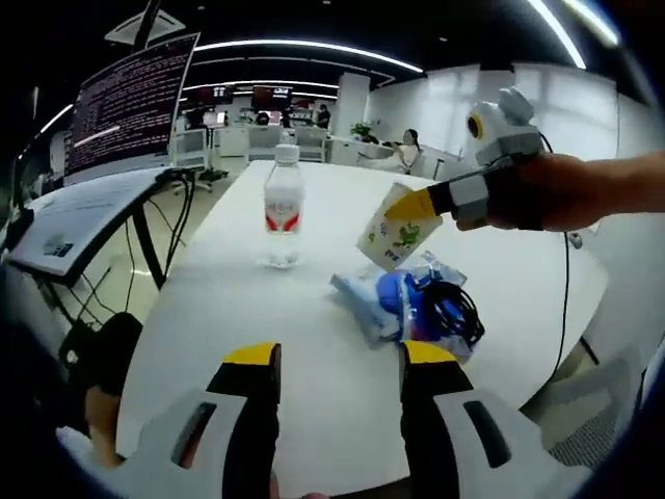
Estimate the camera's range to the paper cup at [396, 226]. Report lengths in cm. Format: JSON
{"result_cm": 21}
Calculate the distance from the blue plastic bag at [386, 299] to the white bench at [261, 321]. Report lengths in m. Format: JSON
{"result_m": 0.16}
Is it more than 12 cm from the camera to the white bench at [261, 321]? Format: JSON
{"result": true}
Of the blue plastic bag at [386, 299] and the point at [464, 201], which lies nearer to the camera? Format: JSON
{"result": "point at [464, 201]"}
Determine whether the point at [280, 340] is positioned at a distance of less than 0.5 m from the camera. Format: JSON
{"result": true}
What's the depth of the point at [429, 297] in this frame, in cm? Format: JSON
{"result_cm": 27}
